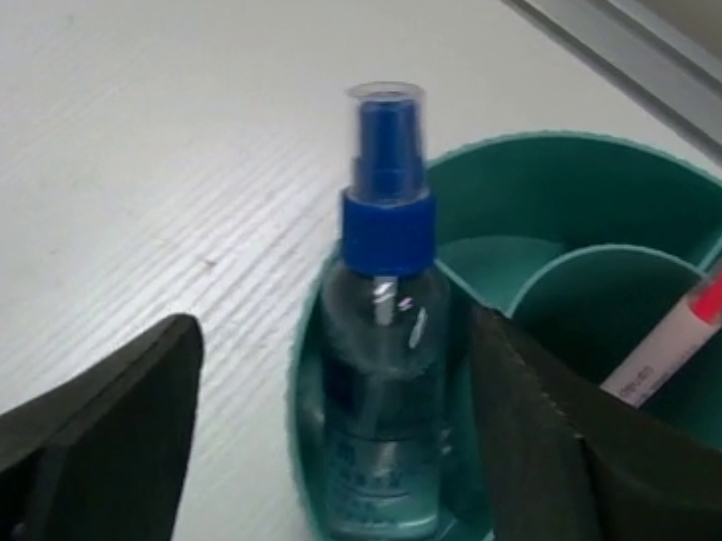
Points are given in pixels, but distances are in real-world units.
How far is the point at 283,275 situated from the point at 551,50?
15.5 cm

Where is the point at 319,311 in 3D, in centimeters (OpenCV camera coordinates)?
(-1.0, 1.0, 19.3)

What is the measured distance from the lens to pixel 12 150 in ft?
0.977

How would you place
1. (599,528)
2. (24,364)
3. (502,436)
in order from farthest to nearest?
(24,364) → (502,436) → (599,528)

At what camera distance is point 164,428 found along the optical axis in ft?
0.403

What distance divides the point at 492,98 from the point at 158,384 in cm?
24.2

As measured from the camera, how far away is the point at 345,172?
12.14 inches

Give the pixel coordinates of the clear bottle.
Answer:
(384,380)

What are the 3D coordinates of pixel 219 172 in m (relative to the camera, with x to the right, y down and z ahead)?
(-0.055, -0.038, 0.303)

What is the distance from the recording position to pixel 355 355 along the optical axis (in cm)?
18.4

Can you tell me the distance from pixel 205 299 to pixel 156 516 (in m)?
0.171

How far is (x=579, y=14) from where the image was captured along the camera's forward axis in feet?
1.210

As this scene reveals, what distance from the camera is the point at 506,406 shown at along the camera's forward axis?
0.379 feet

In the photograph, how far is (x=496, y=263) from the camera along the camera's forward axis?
26.7cm

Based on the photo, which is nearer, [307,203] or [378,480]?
[378,480]

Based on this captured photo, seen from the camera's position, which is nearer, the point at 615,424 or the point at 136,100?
the point at 615,424

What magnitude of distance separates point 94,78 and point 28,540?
0.882ft

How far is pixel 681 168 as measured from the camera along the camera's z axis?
203 millimetres
